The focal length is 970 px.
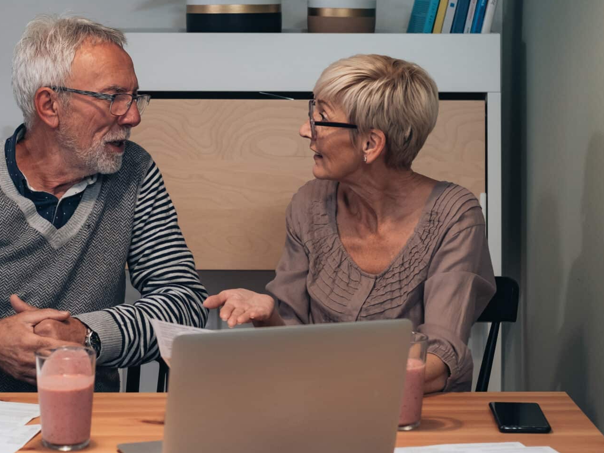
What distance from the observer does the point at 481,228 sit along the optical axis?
216 cm

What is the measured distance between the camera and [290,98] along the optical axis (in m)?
3.02

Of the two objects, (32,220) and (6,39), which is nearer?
(32,220)

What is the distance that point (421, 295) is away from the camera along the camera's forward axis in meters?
2.16

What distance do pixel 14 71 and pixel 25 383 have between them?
72cm

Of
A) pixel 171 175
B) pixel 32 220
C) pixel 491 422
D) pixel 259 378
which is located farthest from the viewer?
pixel 171 175

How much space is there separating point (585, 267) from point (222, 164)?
1129 mm

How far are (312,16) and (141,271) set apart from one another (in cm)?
116

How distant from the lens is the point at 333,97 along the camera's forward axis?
7.30 feet

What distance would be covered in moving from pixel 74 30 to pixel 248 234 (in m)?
1.04

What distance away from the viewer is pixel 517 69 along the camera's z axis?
3.24 metres

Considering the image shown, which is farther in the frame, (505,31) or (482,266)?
(505,31)

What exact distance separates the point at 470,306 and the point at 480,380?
252 mm

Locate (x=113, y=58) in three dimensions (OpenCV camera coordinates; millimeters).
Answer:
(-435, -388, 2203)

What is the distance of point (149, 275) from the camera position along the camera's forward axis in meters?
2.30

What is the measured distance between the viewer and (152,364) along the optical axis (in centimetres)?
364

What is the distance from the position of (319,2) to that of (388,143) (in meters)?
1.00

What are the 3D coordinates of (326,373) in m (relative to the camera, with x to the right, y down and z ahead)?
(0.03, 0.19, 1.29)

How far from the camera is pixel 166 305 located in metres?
2.18

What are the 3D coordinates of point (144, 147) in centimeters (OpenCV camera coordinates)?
(-49, -25, 299)

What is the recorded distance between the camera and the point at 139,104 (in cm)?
245

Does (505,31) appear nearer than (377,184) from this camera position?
No

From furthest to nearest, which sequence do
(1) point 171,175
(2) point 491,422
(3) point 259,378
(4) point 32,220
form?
(1) point 171,175, (4) point 32,220, (2) point 491,422, (3) point 259,378
